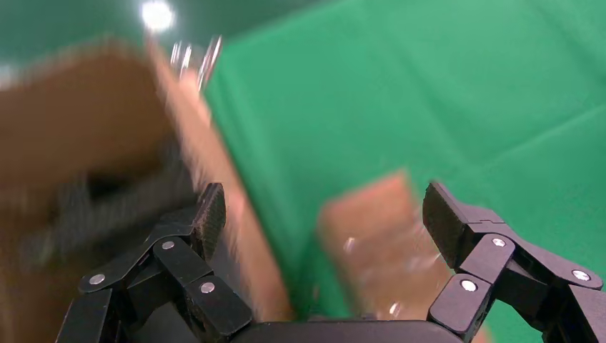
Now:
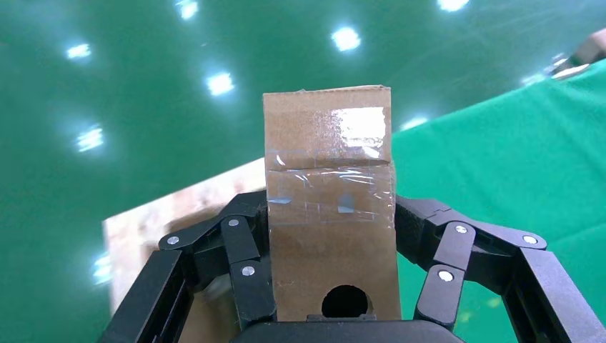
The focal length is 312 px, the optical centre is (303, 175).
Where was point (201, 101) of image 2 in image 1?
out of view
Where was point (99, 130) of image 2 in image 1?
out of view
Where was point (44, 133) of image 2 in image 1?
out of view
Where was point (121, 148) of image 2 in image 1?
out of view
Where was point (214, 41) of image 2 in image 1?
out of view
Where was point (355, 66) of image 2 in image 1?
out of view
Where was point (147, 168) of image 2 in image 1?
out of view
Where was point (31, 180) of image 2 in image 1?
out of view
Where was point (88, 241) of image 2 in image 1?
out of view
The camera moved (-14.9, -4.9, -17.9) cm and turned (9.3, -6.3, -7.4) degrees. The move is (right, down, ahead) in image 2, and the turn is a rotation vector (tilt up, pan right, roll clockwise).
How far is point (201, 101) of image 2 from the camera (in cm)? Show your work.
Match in image 1: out of view, so can't triangulate
Depth ≈ 70.2 cm
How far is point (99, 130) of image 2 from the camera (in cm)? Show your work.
Match in image 1: out of view, so can't triangulate
Depth ≈ 69.6 cm
